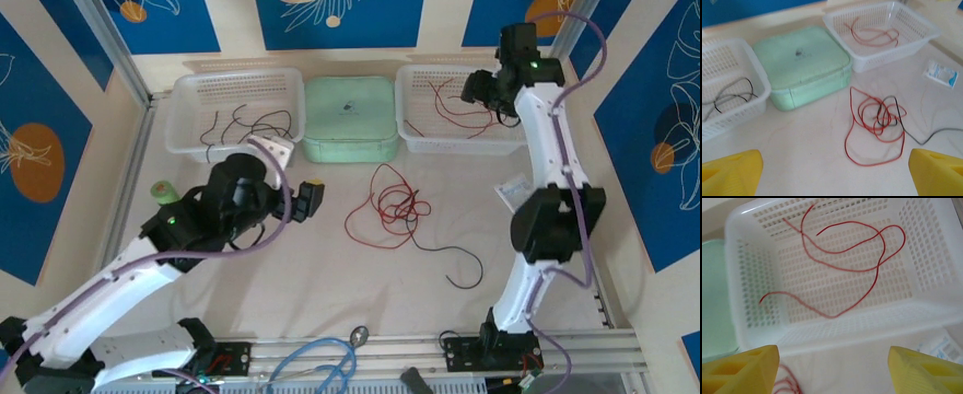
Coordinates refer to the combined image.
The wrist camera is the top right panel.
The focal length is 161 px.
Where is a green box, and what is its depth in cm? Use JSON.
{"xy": [799, 61], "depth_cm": 44.8}
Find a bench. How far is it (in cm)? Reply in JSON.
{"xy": [803, 143], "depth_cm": 40.7}
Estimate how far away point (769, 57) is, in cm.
45.3
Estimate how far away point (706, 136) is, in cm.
37.6
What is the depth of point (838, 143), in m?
0.411
